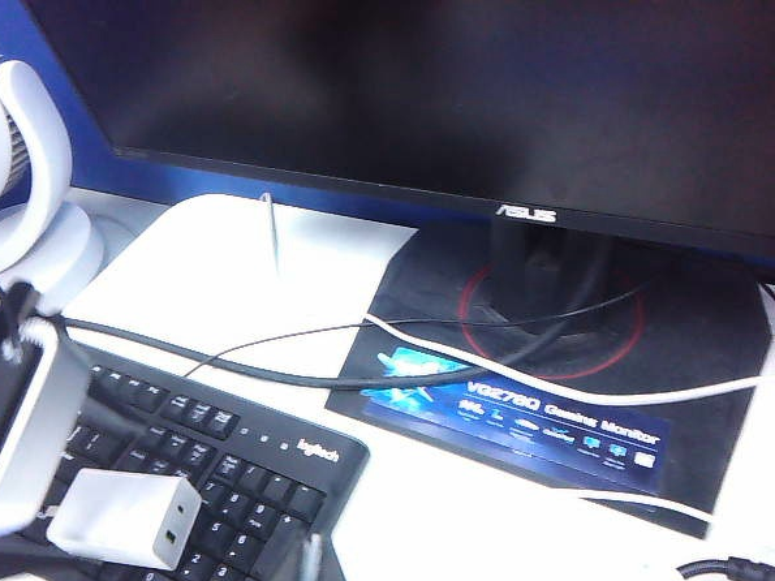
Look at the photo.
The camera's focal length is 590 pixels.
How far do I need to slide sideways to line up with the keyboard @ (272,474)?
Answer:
About 53 millimetres left.
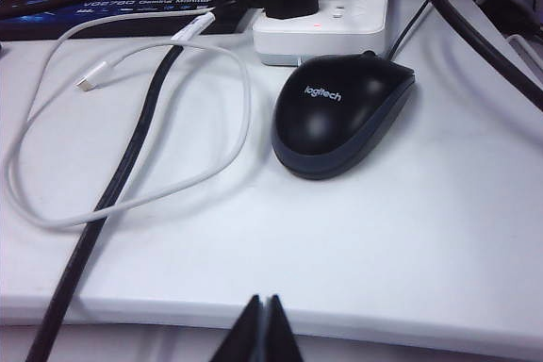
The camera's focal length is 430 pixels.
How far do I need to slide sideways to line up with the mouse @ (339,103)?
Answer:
About 24 millimetres right.
